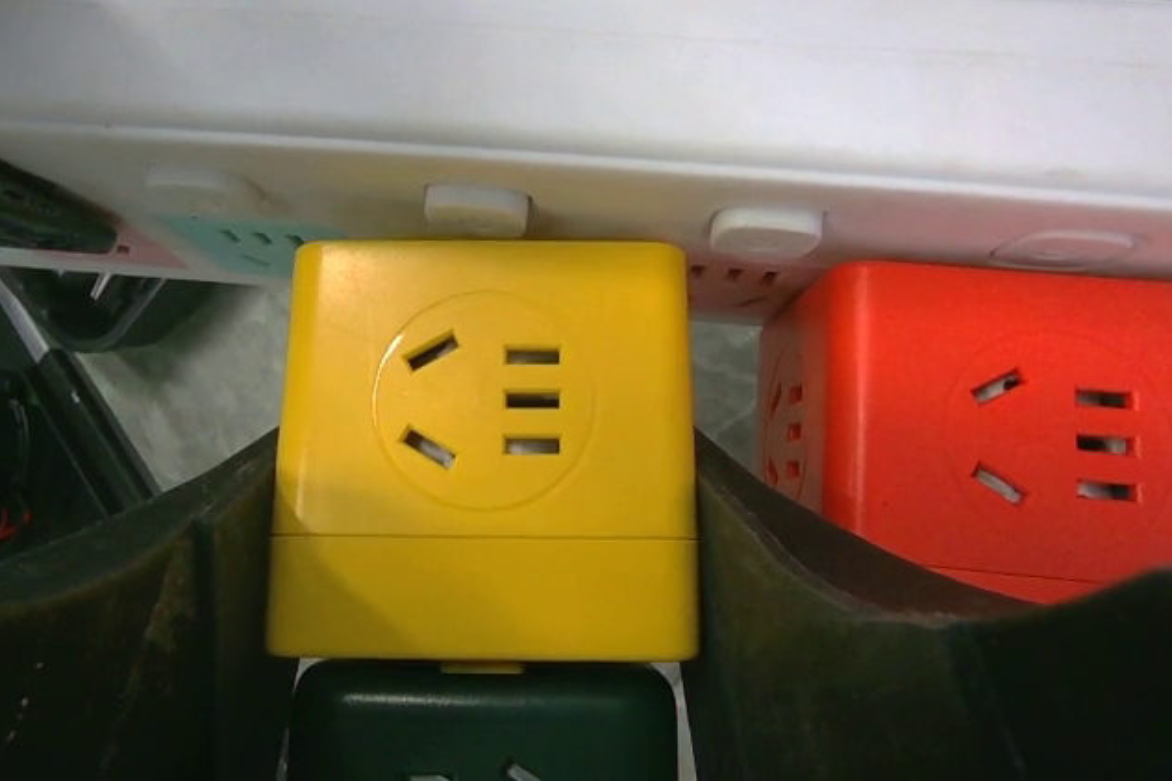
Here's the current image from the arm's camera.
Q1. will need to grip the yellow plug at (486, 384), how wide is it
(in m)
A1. 0.057 m.

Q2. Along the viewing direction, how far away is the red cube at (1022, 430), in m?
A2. 0.111 m.

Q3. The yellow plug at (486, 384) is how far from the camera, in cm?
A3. 11.2 cm.

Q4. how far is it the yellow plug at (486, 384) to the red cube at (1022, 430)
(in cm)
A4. 7.5 cm.

